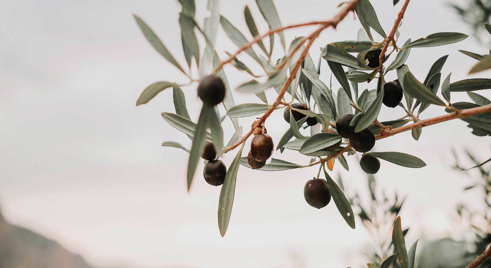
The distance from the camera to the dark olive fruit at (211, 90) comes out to 20cm.
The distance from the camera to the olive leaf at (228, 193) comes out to 26cm.
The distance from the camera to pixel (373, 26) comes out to 30cm.
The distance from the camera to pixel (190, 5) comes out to 21cm.
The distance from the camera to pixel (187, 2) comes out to 20cm.
